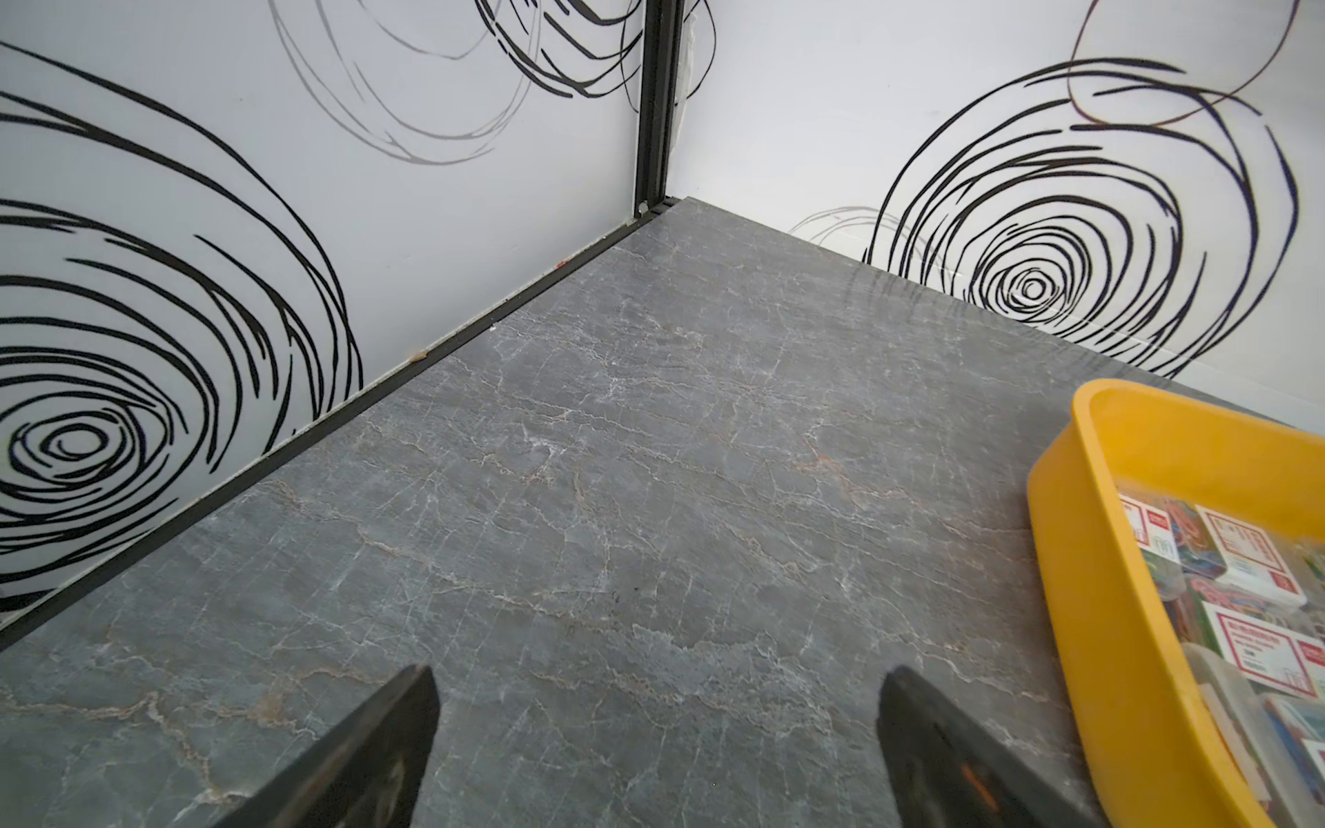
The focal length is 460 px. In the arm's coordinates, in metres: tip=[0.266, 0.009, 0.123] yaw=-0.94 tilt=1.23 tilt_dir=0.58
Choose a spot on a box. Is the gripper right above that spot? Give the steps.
Box: pixel (1074, 574)
Spot straight below the gripper: (616, 780)
Error right in the image ≈ 0.220 m
Error up in the image ≈ 0.074 m
Image right, in the arm's axes = (cos(yaw), sin(yaw)) = (cos(-0.94), sin(-0.94)) = (0.590, -0.808)
Image up, in the arm's axes = (-sin(yaw), cos(yaw)) = (0.808, 0.590)
Move = error right × image right + error up × image up = 0.220 × (0.590, -0.808) + 0.074 × (0.808, 0.590) = (0.190, -0.134) m
Target = tip + move = (0.266, 0.009) + (0.190, -0.134) = (0.456, -0.125) m
Distance to move = √(0.190² + (-0.134)²) = 0.232 m
Lined up (within 0.02 m)? 0.232 ≥ 0.02, so no
